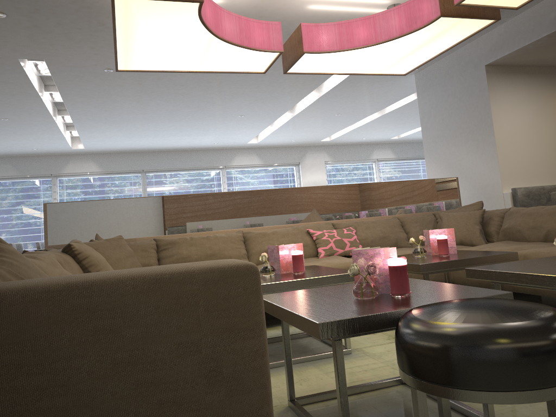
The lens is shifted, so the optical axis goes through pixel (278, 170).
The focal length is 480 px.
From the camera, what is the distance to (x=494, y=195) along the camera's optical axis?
505cm

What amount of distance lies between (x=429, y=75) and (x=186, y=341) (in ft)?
19.1

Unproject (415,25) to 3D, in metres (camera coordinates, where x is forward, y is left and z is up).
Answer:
(3.22, -0.92, 0.97)

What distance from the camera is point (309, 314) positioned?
142 cm

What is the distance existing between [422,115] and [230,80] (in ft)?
8.20

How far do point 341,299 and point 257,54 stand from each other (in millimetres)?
2220

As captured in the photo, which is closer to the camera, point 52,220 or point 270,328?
point 270,328

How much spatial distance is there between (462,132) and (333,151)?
6139mm

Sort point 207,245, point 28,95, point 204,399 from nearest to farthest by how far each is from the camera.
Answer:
point 204,399, point 207,245, point 28,95

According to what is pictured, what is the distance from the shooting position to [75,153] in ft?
32.1

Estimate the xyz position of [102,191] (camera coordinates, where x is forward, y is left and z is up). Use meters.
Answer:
(10.04, 3.66, -0.44)

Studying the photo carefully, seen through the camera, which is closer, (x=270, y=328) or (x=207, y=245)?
(x=270, y=328)

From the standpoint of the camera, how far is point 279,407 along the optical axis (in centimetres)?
182

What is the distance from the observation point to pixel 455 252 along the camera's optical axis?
3.02 metres

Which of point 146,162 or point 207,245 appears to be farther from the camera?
point 146,162

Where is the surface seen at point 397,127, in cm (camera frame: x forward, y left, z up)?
(1006, -250, 90)

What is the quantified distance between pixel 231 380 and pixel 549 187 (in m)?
5.02

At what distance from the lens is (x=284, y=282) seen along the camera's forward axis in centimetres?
233

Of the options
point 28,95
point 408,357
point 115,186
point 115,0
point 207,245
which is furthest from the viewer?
point 115,186

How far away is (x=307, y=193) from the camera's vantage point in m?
4.30

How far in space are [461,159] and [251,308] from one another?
5.18 m

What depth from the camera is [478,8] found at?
3.11 metres

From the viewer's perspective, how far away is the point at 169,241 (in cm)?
363
